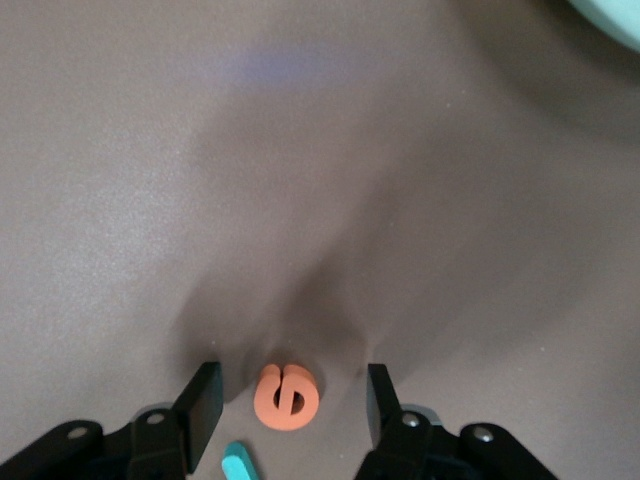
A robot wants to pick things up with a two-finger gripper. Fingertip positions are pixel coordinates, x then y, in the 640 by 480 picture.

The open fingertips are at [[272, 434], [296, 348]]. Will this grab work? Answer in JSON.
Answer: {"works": false, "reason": "slips"}

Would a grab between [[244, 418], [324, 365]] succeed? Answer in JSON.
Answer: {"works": true}

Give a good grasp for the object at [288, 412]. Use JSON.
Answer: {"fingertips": [[233, 427], [343, 366]]}

